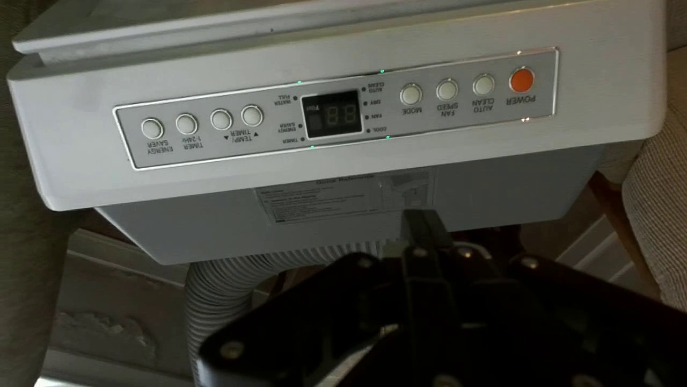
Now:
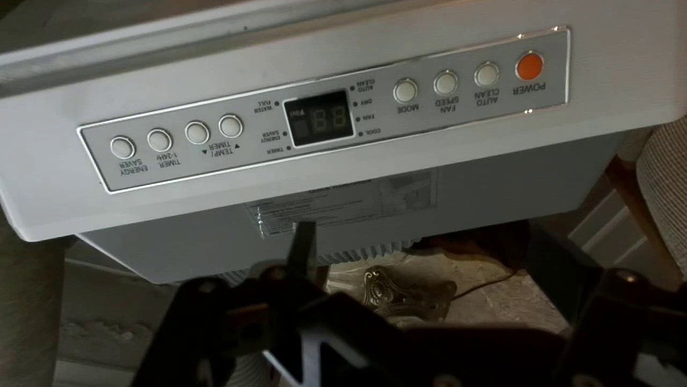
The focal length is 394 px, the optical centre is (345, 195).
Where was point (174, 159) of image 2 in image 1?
[197, 142]
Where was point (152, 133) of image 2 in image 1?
[180, 117]
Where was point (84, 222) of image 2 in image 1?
[107, 196]
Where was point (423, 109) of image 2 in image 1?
[426, 112]
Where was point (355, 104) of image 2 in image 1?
[365, 103]
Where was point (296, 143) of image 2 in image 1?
[309, 135]
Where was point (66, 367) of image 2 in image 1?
[54, 356]
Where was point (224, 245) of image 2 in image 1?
[232, 230]
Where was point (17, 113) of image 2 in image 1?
[59, 91]
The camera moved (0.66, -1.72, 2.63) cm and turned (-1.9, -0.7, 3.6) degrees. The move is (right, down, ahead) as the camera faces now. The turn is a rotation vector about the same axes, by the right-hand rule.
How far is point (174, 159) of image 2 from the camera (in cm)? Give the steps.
Same point in image 1: (197, 142)
Lens distortion: small
Without the rotation = (197, 142) rotated by (1.9, 0.7, -3.6) degrees = (198, 138)
Shift in x = 198 - 174 = 24 px
Pixels from centre = 198 - 345 = -147 px
Depth = (focal length · move right - pixels from centre · move ahead) / shift = (394 · 0.66 - (-147) · 2.63) / 24 = (260.04 - (-386.61)) / 24 = 646.65 / 24 = 26.9 cm
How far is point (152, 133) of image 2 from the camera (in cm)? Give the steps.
Same point in image 1: (180, 117)
Lens distortion: small
Without the rotation = (180, 117) rotated by (1.9, 0.7, -3.6) degrees = (180, 114)
Shift in x = 180 - 152 = 28 px
Pixels from centre = 180 - 345 = -165 px
Depth = (focal length · move right - pixels from centre · move ahead) / shift = (394 · 0.66 - (-165) · 2.63) / 28 = (260.04 - (-433.95)) / 28 = 693.99 / 28 = 24.8 cm
